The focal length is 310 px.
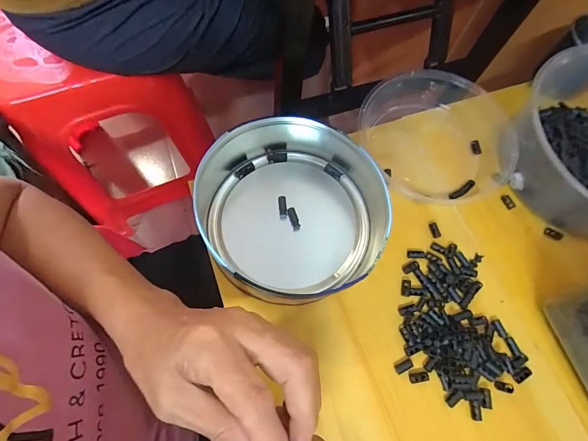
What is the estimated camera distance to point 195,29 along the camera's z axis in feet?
1.564

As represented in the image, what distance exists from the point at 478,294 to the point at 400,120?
24.2 cm

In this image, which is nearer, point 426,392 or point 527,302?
point 426,392

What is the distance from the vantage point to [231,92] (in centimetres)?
94.2

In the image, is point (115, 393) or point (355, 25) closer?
point (115, 393)

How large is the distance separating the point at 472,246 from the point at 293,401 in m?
0.299

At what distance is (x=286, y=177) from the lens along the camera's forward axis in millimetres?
410

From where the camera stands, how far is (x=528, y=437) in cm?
30.3

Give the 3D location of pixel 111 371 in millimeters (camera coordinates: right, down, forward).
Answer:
(-140, 115, 239)

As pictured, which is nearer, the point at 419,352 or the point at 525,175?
the point at 419,352

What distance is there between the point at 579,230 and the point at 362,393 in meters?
0.330

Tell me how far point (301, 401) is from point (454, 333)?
0.745ft

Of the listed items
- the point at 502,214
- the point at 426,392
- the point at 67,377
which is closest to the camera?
the point at 67,377

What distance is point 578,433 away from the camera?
30.9 cm

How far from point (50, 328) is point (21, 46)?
581mm

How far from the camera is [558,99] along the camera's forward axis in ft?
1.486

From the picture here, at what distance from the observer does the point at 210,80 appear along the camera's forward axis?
2.979 feet

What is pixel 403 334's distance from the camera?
13.05 inches

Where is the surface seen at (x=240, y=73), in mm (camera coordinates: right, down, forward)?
(-111, -302, 644)

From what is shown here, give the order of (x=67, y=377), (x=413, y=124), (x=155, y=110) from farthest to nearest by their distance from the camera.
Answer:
(x=155, y=110) → (x=413, y=124) → (x=67, y=377)

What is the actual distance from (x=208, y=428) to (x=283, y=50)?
2.012 ft

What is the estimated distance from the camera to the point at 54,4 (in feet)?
1.298

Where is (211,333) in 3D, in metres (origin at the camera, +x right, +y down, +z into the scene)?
(-0.045, 0.062, 0.171)
